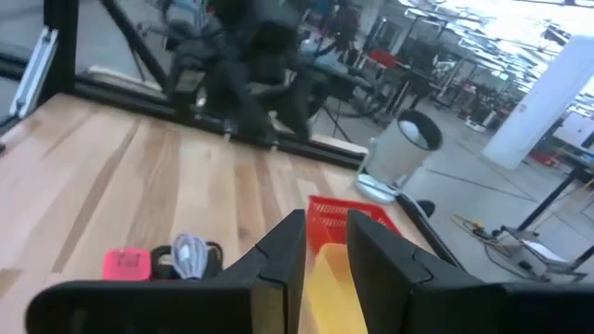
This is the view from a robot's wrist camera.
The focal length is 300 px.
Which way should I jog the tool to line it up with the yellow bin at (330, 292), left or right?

right

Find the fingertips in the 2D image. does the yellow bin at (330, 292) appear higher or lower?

lower

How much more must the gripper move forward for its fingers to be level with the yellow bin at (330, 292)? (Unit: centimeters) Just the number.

16.6

